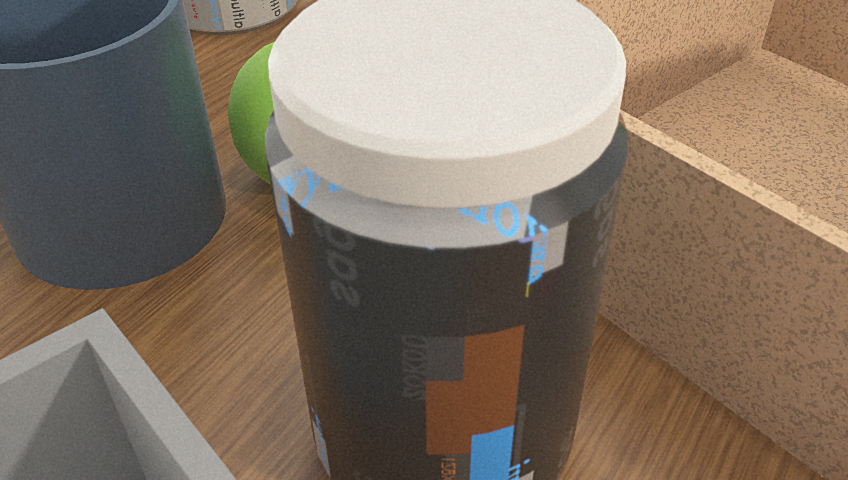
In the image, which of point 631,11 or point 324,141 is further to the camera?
point 631,11

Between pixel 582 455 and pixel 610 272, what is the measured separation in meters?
0.061

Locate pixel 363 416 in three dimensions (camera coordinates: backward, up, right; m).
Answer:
(-0.198, -0.042, -0.014)

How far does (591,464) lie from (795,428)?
0.193ft

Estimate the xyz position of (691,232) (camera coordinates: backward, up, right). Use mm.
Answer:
(-239, 2, 76)

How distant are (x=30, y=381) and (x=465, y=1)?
0.125 metres

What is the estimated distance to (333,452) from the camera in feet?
0.730

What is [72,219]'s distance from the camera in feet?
0.913

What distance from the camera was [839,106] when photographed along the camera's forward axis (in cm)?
37.7

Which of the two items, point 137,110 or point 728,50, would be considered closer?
point 137,110

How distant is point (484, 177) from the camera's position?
0.149m

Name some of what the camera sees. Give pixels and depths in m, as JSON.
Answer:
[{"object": "jar", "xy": [445, 227], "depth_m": 0.155}]

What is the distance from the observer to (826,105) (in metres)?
0.378

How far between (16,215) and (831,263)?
0.249m

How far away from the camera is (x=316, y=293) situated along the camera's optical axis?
0.180 meters

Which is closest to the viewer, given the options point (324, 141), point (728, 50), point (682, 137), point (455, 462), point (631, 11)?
point (324, 141)

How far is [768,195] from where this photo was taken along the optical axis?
0.218 m

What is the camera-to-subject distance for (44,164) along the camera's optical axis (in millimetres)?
263
